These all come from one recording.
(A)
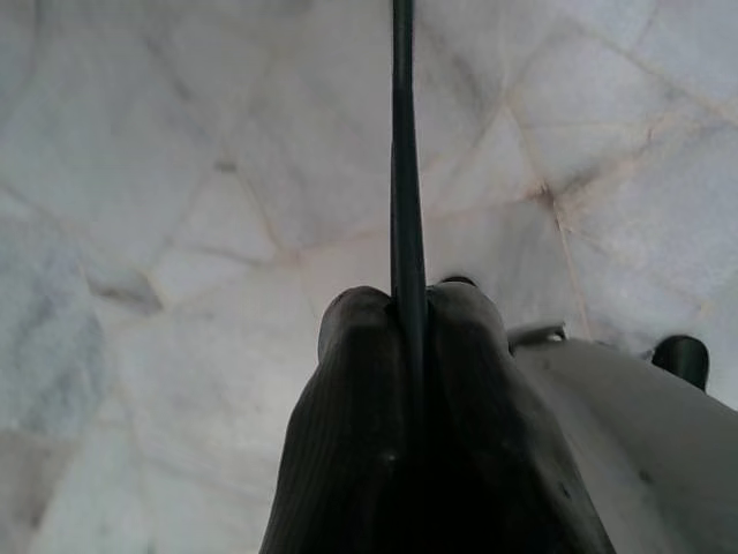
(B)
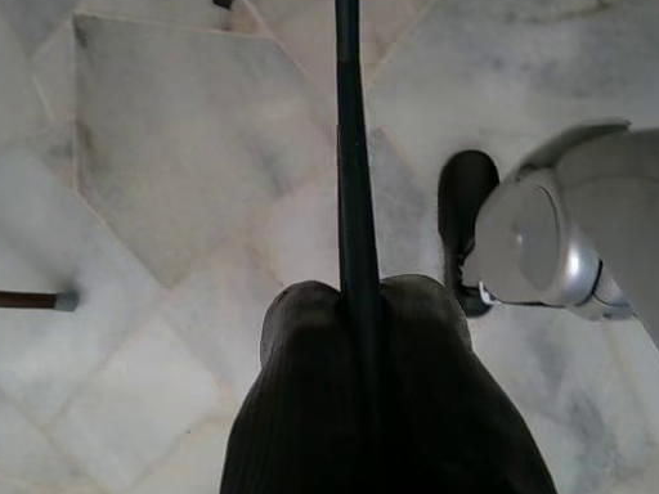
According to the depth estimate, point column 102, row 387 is 28.1 inches from the camera.
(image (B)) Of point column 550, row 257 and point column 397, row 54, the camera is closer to point column 550, row 257.
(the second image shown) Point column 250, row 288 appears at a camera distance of 26.2 inches.
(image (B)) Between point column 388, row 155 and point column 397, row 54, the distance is 4.4 inches.
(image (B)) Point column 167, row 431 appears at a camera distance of 28.1 inches.
